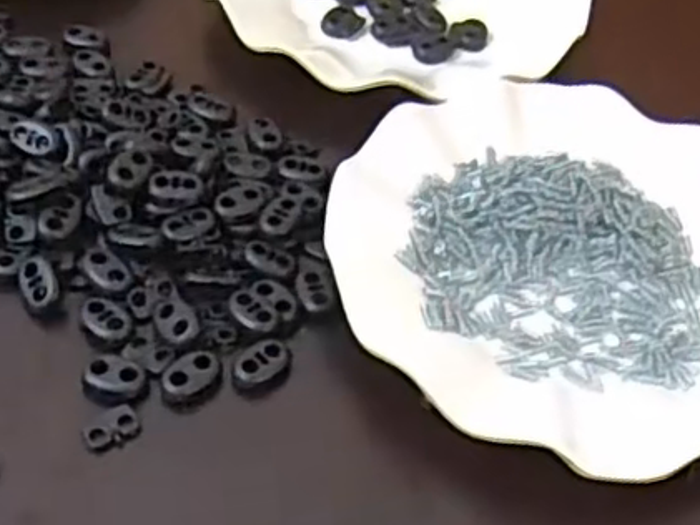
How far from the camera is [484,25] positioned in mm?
489

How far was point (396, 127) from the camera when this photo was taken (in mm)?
408

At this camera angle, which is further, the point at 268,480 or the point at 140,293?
the point at 140,293

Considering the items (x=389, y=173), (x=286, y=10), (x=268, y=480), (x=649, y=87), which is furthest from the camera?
(x=649, y=87)

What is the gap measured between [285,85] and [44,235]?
0.536 ft

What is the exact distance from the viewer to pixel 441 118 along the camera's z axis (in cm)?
41.8

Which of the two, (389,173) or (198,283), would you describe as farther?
(389,173)

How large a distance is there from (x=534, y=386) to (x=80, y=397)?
6.06 inches

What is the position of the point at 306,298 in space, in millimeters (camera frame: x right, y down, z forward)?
(-16, 13, 363)

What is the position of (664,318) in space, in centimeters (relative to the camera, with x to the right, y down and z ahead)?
(11.8, 2.1, 37.1)

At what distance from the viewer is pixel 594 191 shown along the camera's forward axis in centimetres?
39.6

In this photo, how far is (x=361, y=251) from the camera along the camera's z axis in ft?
1.20

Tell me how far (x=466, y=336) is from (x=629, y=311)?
0.219 feet

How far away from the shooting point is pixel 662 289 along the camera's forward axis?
0.38m

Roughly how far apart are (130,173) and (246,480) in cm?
12.5

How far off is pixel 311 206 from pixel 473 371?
0.10 meters

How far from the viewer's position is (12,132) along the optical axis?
15.34 inches

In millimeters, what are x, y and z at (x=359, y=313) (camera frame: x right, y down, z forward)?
(3, 17, 342)

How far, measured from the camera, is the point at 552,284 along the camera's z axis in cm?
37.7

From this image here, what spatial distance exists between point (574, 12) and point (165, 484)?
30.6 cm

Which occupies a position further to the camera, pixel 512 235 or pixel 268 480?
pixel 512 235

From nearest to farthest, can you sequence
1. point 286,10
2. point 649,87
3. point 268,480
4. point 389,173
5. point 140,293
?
point 268,480, point 140,293, point 389,173, point 286,10, point 649,87

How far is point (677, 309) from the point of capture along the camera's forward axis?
37.4 centimetres
